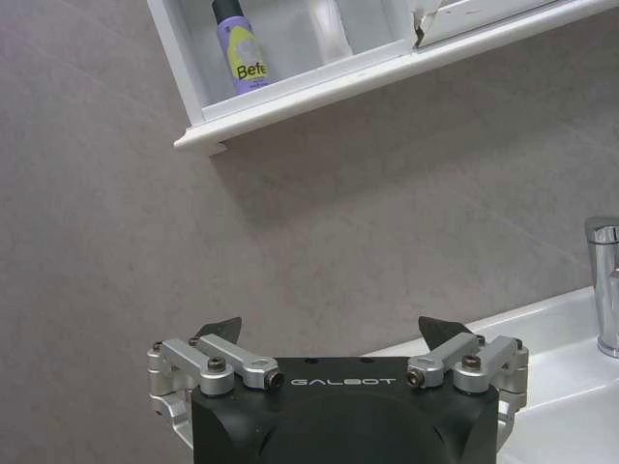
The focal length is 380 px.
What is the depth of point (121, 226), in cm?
41.5
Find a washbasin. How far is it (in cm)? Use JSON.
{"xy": [568, 422], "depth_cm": 34.5}
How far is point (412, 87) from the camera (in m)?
0.39
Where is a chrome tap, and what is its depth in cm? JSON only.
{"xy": [601, 229], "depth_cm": 35.1}
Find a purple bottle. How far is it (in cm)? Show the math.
Location: (248, 68)
Edge pixels: (221, 49), (254, 38)
Apparent size = sqrt((254 - 221)^2 + (49 - 38)^2) = 35 px
Actual size: about 3.2 cm
Depth = focal length * actual size / apparent size = 380 * 3.2 / 35 = 34.7 cm
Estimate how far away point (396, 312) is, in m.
0.43
